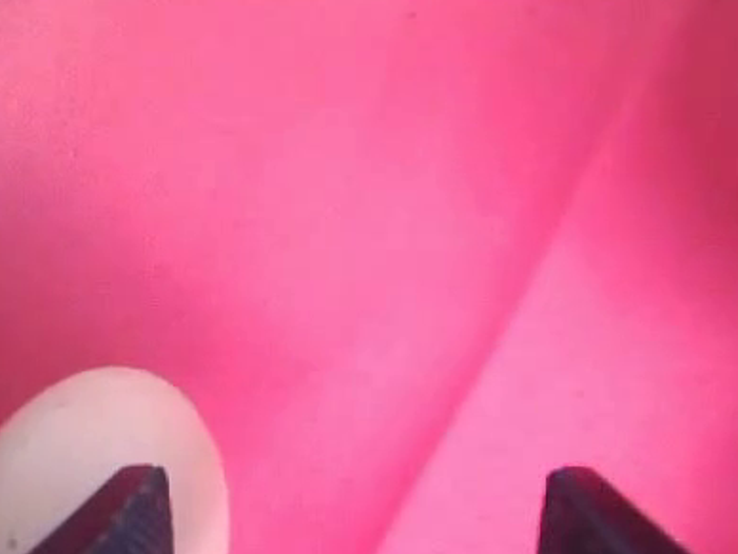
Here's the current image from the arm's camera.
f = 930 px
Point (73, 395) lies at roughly 14 cm from the camera.
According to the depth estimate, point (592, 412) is 17 cm from the camera.
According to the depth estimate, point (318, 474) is 17 cm from the camera.
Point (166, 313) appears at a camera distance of 17 cm.
